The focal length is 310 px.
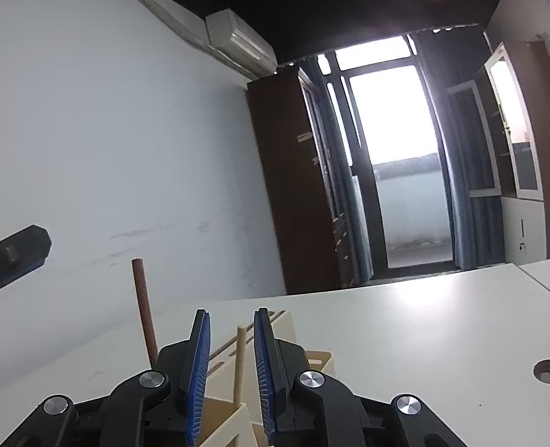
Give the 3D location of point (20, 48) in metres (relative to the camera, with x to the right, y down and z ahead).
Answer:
(-0.758, -0.576, 0.618)

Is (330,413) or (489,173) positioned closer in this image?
(330,413)

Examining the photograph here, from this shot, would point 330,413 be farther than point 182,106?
No

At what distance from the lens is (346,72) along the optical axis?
113.36 inches

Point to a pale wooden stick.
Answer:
[238, 361]

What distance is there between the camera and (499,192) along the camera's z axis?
6.878 feet

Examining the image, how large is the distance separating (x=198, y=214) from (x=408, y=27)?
103.00 inches

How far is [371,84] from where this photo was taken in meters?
2.812

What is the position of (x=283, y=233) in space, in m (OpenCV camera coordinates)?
(0.059, 0.073, 2.212)

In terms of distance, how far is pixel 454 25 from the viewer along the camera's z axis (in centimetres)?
216.0

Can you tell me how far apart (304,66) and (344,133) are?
79.5 centimetres

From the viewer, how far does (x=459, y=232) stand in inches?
97.13

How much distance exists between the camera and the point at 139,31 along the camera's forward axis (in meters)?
1.169

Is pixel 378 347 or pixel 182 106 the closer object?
pixel 378 347

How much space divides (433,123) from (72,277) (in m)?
2.975

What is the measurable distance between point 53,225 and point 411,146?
2.913 metres

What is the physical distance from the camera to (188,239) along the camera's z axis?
1.303 m

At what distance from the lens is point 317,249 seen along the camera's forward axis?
84.41 inches
